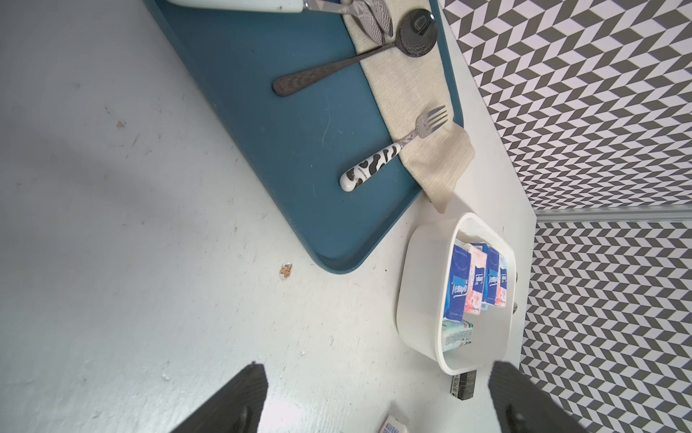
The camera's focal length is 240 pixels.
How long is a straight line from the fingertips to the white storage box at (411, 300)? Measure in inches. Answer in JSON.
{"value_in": 7.3}

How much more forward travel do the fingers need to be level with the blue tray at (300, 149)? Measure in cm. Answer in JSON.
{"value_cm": 13.7}

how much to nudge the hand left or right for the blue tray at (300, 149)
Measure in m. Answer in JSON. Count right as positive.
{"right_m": -0.049}

